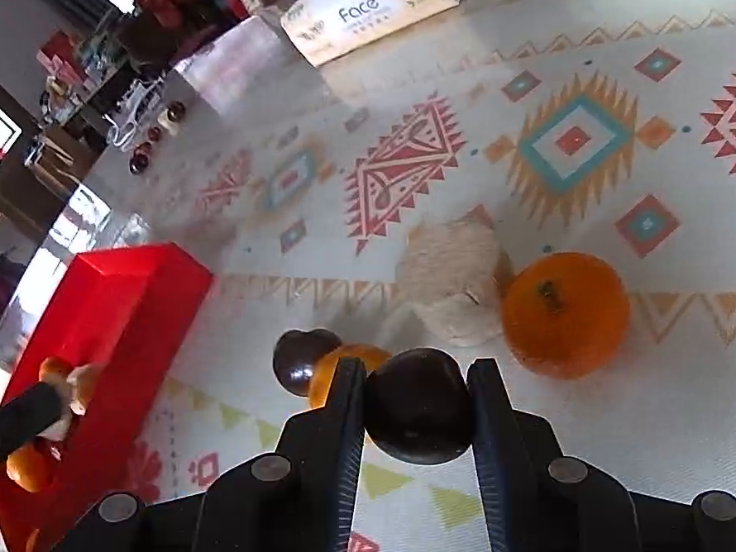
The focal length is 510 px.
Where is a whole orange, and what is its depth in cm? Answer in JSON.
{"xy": [566, 315], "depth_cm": 12.5}
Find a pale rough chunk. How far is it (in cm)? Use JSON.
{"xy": [456, 278], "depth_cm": 15.2}
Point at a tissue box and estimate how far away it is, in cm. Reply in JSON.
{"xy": [374, 1], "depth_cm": 35.0}
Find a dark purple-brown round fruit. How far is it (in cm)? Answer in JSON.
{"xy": [419, 403], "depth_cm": 10.8}
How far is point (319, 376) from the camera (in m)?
0.172
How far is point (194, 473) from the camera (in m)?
0.207
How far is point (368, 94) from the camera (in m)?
0.335
